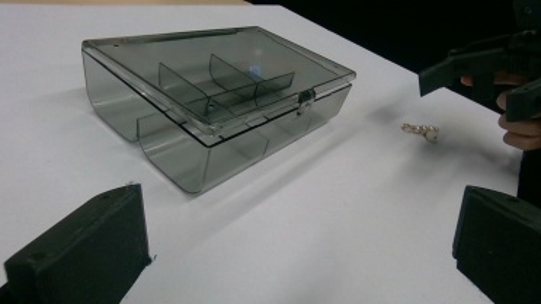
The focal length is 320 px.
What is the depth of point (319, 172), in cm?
25.6
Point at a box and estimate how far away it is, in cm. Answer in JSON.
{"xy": [266, 93], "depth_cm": 30.2}
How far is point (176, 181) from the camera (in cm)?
20.0
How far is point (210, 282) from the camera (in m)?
0.161
